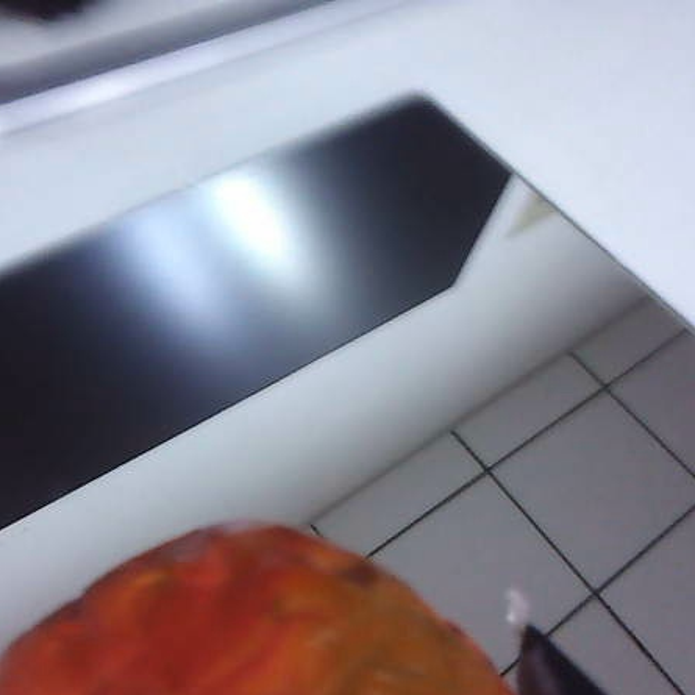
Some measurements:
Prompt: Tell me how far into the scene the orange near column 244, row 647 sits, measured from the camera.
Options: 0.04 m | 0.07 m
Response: 0.07 m

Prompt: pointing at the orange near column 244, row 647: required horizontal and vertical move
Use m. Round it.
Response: 0.00 m to the right, then 0.02 m up.

